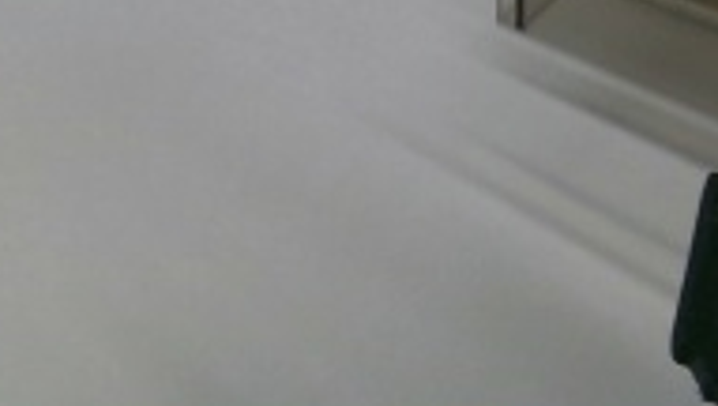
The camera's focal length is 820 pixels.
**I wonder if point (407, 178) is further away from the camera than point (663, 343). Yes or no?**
yes

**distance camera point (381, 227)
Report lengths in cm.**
22.2 centimetres

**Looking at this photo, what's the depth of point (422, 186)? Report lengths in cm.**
22.9 centimetres

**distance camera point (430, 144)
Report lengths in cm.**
23.7 centimetres

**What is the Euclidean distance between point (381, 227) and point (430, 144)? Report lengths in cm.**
3.1 centimetres

